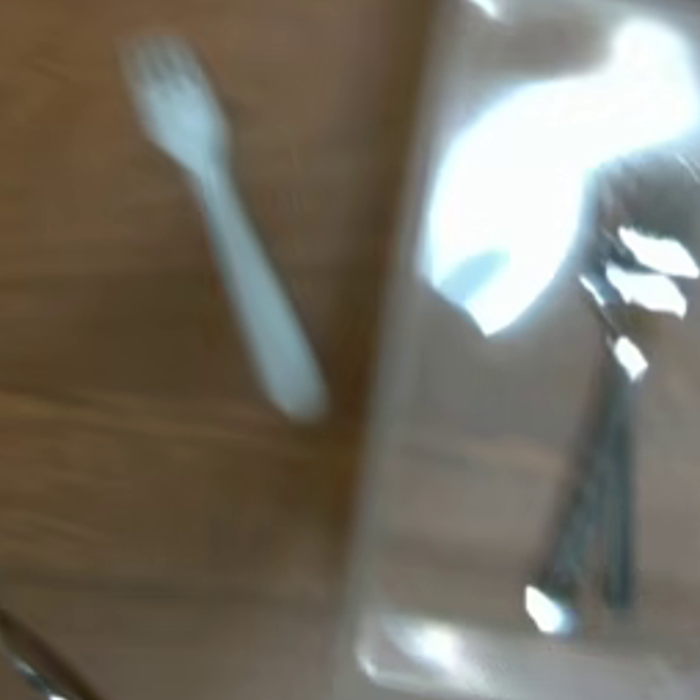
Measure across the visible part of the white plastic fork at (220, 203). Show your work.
Physical span ~ 16.7 cm
Edge pixels: (144, 36), (319, 417)
Span in pixels = sqrt((319 - 144)**2 + (417 - 36)**2) = 419 px
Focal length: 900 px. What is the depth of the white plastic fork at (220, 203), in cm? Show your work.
Distance from the camera = focal length * physical span / span in pixels = 900 * 16.7 / 419 = 35.9 cm
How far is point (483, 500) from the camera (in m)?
0.365
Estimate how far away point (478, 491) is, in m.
0.365
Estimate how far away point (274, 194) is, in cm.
35.8
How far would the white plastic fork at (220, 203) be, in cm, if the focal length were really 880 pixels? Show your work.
Distance from the camera = focal length * physical span / span in pixels = 880 * 16.7 / 419 = 35.1 cm
